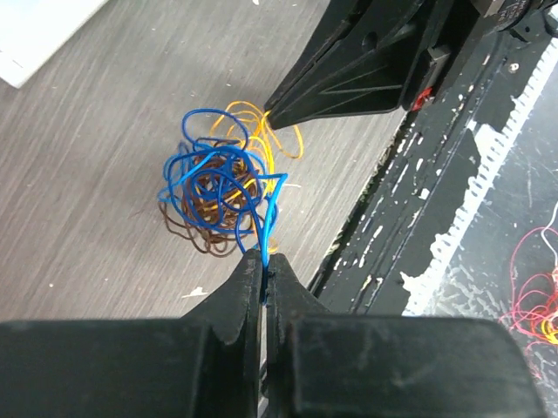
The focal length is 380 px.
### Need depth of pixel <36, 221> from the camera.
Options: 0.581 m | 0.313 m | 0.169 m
0.313 m

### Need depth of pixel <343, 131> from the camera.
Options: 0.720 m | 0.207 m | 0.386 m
0.386 m

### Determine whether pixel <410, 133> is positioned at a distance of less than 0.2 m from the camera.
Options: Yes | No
No

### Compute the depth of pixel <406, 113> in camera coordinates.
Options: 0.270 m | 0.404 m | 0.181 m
0.404 m

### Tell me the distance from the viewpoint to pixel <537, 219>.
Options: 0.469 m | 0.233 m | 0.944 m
0.469 m

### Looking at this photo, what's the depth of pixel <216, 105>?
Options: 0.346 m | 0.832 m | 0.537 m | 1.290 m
0.346 m

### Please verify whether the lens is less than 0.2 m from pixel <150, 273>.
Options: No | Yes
No

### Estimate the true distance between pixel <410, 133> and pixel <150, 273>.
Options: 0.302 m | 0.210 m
0.302 m

